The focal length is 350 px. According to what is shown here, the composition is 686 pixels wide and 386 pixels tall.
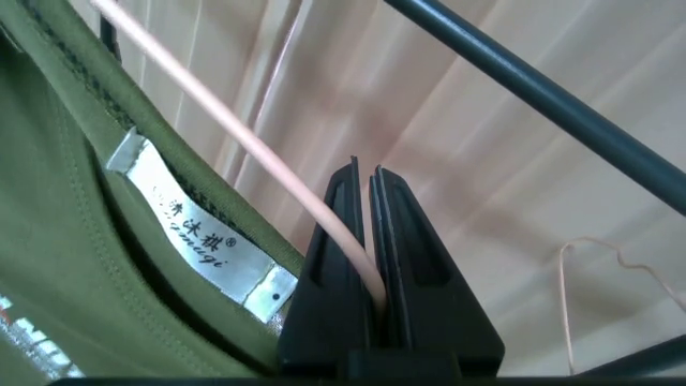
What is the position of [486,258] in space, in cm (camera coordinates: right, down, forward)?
(26.0, 11.6, 63.1)

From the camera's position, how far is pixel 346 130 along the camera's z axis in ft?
2.08

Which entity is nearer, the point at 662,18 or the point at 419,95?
the point at 662,18

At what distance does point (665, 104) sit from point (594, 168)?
0.338 ft

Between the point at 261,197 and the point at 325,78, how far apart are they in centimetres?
38.6

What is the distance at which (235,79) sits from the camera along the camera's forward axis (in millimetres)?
684

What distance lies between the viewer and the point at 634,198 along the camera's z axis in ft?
1.53

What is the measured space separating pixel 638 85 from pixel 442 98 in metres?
0.23

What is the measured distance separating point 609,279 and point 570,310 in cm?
9.6

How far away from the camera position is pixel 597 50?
0.41m

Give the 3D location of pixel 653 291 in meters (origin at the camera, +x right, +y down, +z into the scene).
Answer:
(0.469, 0.146, 0.521)

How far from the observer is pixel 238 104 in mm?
723

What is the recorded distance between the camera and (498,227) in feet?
1.92

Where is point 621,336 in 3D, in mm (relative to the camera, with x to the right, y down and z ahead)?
(471, 240, 584)

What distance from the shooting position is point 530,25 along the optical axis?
0.43 metres

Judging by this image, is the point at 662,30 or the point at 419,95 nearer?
the point at 662,30

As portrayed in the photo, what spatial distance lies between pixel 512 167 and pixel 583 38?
0.618 feet

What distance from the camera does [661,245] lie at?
18.88 inches

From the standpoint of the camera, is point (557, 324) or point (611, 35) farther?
point (557, 324)

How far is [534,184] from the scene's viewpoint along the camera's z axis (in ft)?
1.71

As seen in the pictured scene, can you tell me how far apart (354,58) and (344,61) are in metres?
0.02
